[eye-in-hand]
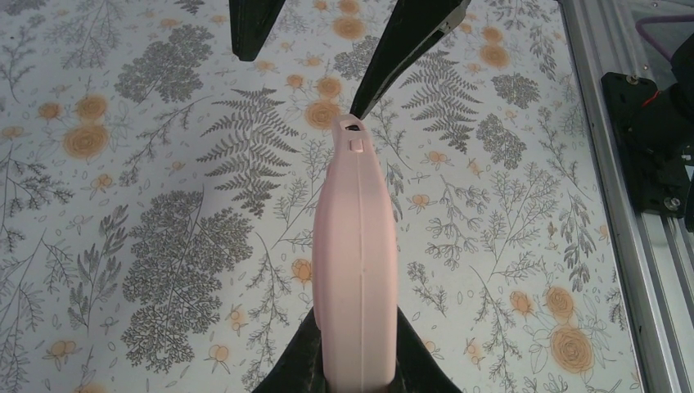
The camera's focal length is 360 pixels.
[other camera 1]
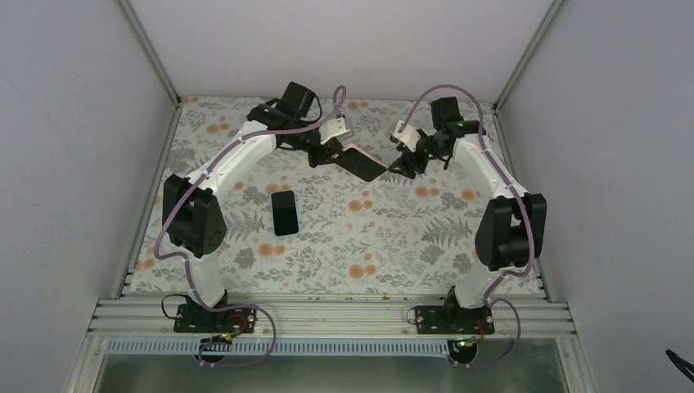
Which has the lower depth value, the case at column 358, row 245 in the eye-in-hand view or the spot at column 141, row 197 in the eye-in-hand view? Of the case at column 358, row 245 in the eye-in-hand view and the spot at column 141, row 197 in the eye-in-hand view, nearest the camera position is the case at column 358, row 245 in the eye-in-hand view.
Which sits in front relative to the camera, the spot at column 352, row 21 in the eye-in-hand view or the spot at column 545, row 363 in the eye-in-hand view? The spot at column 352, row 21 in the eye-in-hand view and the spot at column 545, row 363 in the eye-in-hand view differ in depth, and the closer of them is the spot at column 545, row 363 in the eye-in-hand view.
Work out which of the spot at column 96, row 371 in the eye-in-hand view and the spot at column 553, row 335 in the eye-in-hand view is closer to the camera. Of the spot at column 553, row 335 in the eye-in-hand view and the spot at column 96, row 371 in the eye-in-hand view, the one nearer the lens is the spot at column 96, row 371 in the eye-in-hand view.
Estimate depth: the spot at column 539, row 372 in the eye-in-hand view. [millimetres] Seen from the camera, the spot at column 539, row 372 in the eye-in-hand view lies at a depth of 302 millimeters.
